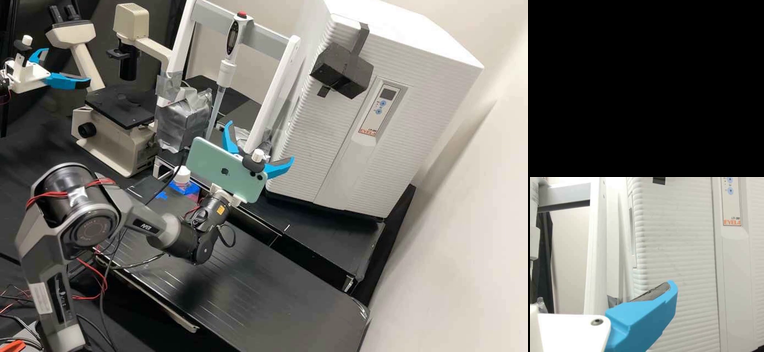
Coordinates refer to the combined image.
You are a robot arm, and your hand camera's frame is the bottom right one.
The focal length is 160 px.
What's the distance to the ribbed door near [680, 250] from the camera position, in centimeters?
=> 26.9 centimeters.
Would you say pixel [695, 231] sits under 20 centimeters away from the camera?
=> No.
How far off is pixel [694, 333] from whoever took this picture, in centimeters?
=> Roughly 27.9 centimeters.
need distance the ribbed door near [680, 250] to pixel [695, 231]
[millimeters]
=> approx 45 millimeters
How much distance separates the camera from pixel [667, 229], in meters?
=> Looks like 0.261 meters.
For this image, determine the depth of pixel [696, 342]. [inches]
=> 11.1 inches.
